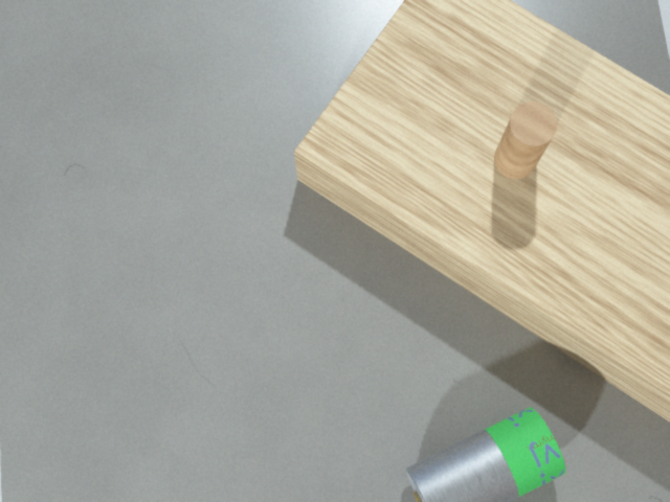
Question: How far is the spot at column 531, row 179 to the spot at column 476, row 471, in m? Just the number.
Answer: 0.104

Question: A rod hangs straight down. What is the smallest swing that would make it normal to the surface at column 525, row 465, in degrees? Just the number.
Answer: 18

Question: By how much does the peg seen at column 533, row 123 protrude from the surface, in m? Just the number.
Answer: 0.035

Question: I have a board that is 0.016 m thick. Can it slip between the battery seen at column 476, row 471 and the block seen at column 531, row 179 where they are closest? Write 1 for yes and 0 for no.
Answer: 1

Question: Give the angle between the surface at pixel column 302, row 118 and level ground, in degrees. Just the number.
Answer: 0

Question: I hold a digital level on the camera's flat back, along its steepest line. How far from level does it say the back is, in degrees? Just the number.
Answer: 14

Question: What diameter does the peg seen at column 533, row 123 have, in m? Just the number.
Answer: 0.015

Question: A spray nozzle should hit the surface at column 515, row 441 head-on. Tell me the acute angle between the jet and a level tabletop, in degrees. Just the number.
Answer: 69

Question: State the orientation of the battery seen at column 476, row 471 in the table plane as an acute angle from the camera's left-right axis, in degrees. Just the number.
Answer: 26

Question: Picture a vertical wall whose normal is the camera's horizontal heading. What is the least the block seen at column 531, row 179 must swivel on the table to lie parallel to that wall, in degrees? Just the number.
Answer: 34

